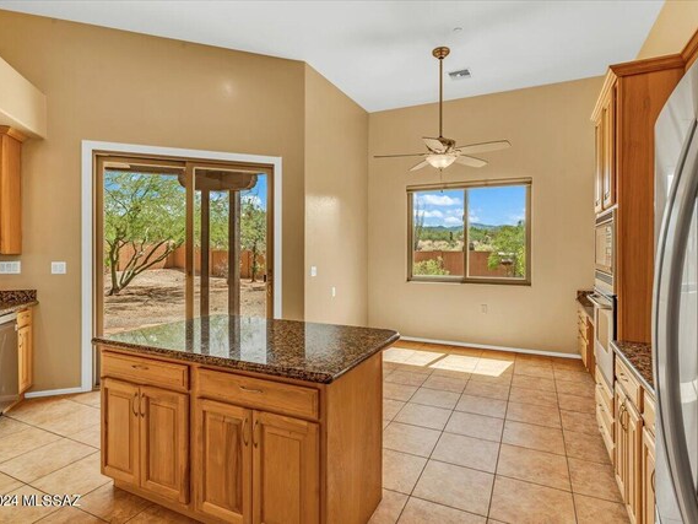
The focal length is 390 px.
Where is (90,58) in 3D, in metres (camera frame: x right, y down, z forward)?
(-2.45, -1.94, 3.78)

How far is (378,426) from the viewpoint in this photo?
2.07 metres

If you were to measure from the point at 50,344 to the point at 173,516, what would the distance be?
2547 millimetres

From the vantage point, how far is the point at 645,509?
1.58 meters

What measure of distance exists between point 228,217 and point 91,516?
2873 mm

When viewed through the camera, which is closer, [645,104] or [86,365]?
[645,104]

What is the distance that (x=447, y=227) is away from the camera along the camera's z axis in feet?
18.5

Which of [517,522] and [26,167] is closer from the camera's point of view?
[517,522]

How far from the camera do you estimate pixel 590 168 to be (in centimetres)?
461

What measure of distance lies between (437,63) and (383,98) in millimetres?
1222

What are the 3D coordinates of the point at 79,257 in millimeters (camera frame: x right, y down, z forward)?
(-2571, -47, 3802)

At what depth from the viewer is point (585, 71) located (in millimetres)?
4442

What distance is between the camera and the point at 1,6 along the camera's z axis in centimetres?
353

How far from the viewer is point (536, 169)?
4900 millimetres

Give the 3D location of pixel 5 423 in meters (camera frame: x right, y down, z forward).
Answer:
(-2.73, 1.29, 3.19)

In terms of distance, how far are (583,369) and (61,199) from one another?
5727 millimetres

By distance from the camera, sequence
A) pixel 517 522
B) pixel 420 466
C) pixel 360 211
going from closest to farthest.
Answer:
pixel 517 522
pixel 420 466
pixel 360 211

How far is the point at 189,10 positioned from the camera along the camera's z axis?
3.50 metres

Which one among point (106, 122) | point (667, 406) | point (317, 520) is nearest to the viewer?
point (667, 406)

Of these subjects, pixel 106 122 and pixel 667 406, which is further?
pixel 106 122

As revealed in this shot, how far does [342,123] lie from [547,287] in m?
3.48

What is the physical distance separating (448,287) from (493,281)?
2.09 ft

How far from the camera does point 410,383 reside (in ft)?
13.4
